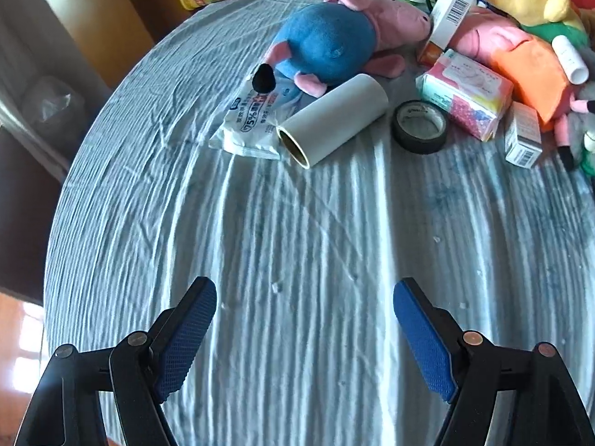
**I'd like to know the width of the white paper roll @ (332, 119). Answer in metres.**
0.045 m

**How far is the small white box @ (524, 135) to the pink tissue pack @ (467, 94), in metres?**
0.067 m

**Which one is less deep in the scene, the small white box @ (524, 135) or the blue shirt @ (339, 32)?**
the small white box

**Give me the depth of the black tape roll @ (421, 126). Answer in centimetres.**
25.1 cm

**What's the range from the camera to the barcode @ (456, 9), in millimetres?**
211 mm

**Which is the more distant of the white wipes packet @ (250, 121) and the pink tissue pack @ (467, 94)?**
the white wipes packet

